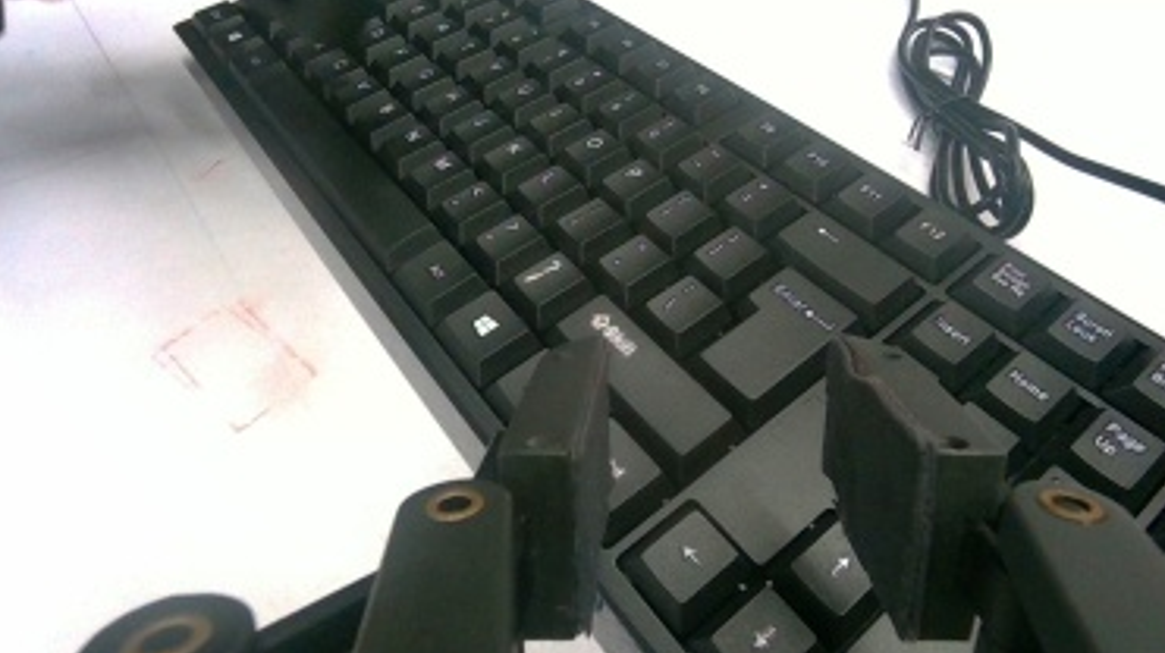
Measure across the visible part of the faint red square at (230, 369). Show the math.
Real span ≈ 2.4 cm
Edge pixels: (205, 395), (271, 329)
Span in pixels = √((271 − 205)² + (395 − 329)²) = 93 px
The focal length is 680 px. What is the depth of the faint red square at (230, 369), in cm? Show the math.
Depth = focal length × real span / span in pixels = 680 × 2.4 / 93 = 17.5 cm
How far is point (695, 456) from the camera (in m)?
0.14
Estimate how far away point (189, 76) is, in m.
0.27
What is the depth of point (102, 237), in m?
0.21
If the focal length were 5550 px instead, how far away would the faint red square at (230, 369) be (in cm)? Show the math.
Depth = focal length × real span / span in pixels = 5550 × 2.4 / 93 = 143.2 cm
